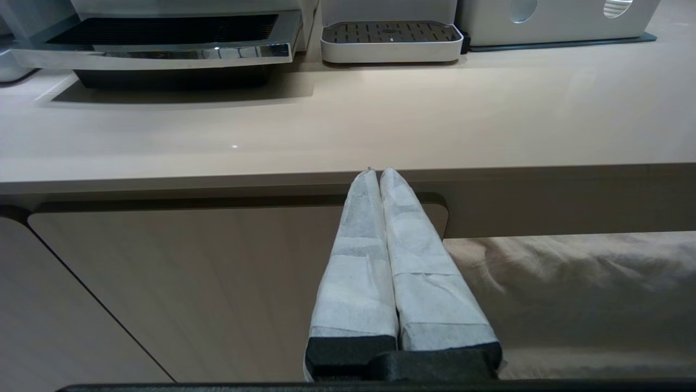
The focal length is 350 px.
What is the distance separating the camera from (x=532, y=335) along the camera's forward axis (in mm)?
674

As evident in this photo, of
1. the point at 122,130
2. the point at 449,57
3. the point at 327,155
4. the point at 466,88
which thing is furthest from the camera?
the point at 449,57

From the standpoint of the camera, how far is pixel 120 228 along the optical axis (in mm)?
341

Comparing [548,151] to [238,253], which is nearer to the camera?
[548,151]

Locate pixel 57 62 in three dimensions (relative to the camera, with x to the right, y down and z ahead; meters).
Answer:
(-0.312, -0.147, 0.373)

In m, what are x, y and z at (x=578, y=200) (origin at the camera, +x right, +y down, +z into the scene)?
(0.222, 0.000, 0.339)

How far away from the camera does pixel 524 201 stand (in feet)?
1.114

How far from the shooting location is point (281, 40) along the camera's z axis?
372 mm

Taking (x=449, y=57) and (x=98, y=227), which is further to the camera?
(x=449, y=57)

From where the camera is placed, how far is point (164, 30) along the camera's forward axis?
1.355ft

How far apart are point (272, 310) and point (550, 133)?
374mm

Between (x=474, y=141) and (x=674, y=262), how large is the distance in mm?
567

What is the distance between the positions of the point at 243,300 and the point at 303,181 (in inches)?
8.12

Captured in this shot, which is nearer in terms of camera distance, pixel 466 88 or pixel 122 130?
pixel 122 130

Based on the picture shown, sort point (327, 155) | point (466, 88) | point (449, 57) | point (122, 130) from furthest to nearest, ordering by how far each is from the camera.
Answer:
point (449, 57) → point (466, 88) → point (122, 130) → point (327, 155)

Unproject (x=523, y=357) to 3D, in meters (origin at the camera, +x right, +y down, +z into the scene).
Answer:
(0.330, 0.299, 0.665)

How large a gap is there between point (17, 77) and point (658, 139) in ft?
2.410

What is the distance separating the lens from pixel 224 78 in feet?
1.383

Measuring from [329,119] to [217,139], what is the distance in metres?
0.114

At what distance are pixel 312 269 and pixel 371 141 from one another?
0.502 feet

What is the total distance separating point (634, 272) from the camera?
628 mm

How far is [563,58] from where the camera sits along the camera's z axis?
48.2 centimetres

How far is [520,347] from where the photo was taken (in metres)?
0.673
